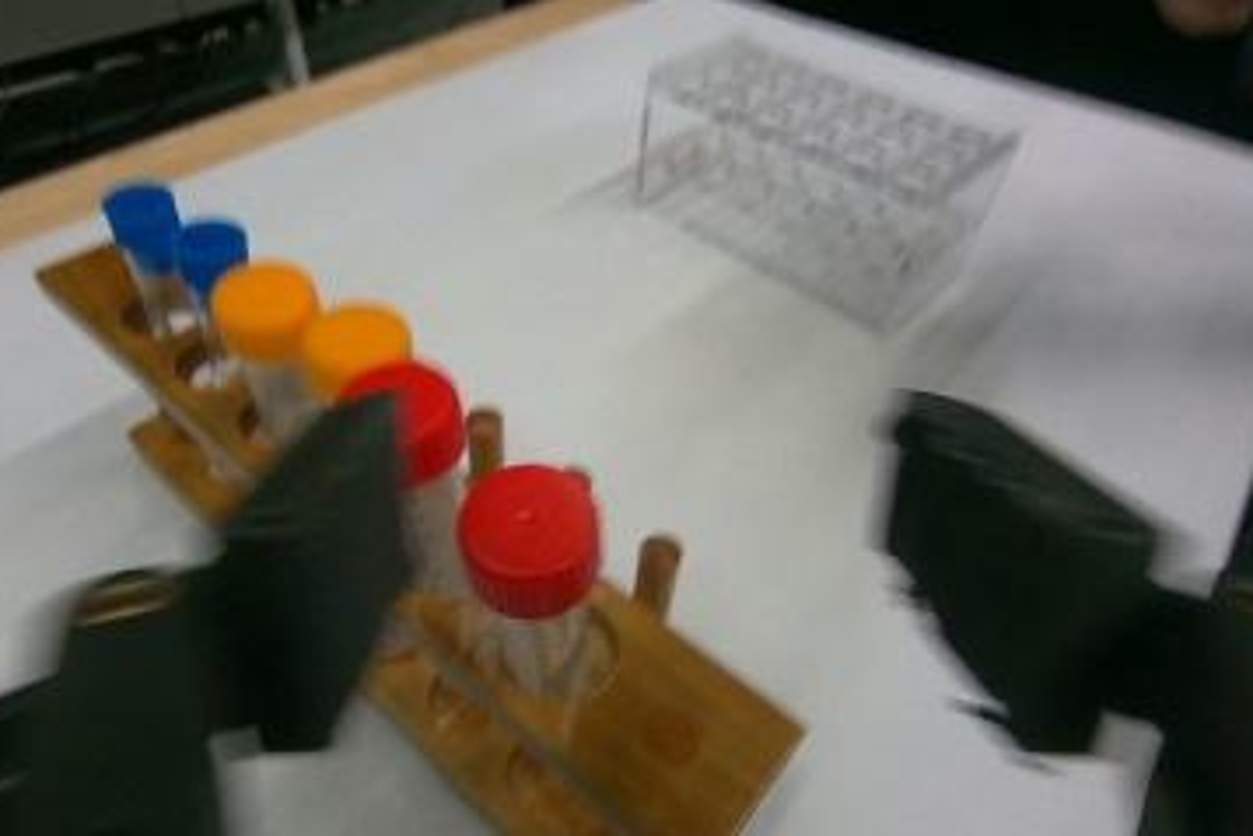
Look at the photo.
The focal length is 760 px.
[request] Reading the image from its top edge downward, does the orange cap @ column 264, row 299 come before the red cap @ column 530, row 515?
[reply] Yes
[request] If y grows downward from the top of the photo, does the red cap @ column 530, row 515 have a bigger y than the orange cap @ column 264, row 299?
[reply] Yes
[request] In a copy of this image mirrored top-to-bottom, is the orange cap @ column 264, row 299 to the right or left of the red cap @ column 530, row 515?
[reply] Left
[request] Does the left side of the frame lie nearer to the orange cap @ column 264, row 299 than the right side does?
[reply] Yes
